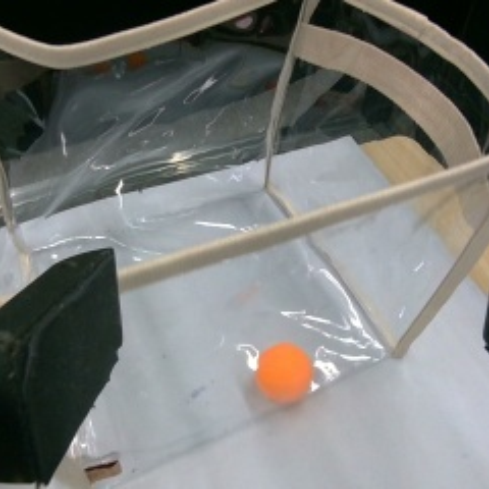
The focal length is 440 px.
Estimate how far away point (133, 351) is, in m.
0.33
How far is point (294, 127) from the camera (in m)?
0.37
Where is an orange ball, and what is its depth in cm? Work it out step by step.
Position in the image: (286, 371)
Endpoints: (257, 372), (312, 372)
Size in the image = 312 - 257 = 55 px
Physical size: about 4.0 cm
Depth = focal length * physical size / size in the image = 440 * 4.0 / 55 = 32.0 cm
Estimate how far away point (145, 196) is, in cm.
41.6
